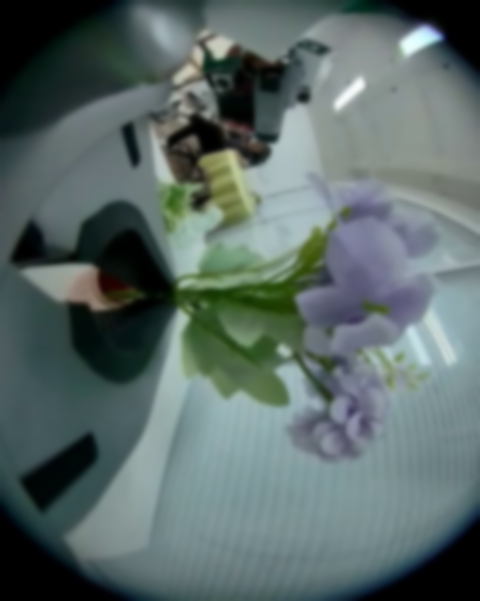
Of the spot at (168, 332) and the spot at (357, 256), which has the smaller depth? spot at (357, 256)
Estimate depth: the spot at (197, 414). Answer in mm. 242
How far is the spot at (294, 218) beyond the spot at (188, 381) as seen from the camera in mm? 689
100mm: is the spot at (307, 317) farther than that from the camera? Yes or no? No
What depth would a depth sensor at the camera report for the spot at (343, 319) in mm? 70
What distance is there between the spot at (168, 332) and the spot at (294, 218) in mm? 1201
